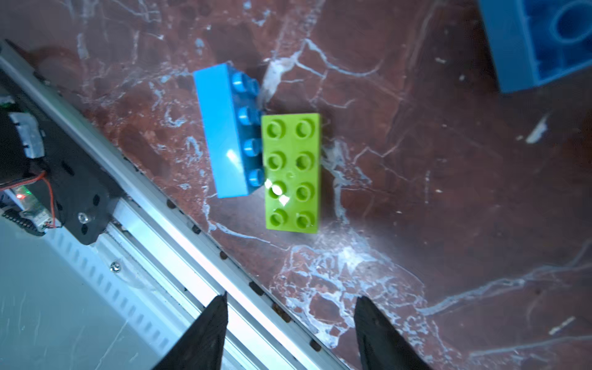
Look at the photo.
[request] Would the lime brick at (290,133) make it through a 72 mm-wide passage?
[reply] Yes.
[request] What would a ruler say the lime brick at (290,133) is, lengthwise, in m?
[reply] About 0.064 m.
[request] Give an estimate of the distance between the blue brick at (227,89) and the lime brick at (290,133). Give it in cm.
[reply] About 3.8 cm.
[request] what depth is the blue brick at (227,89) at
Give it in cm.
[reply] About 10.5 cm.
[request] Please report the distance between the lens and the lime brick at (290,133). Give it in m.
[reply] About 0.115 m.
